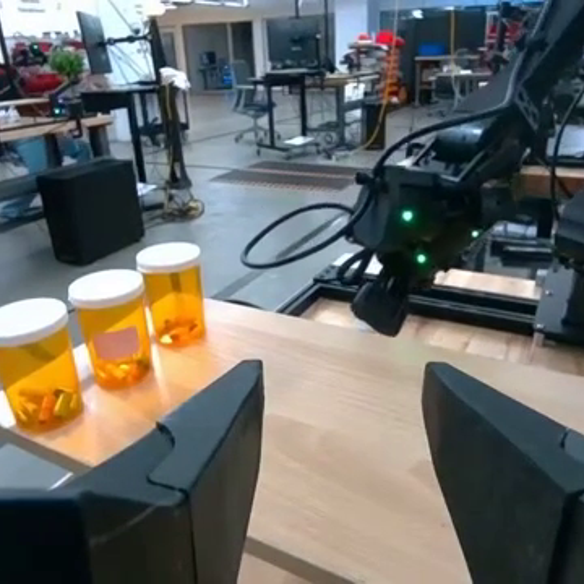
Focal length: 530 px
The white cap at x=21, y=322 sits twenty-four centimetres from the gripper's fingertips.
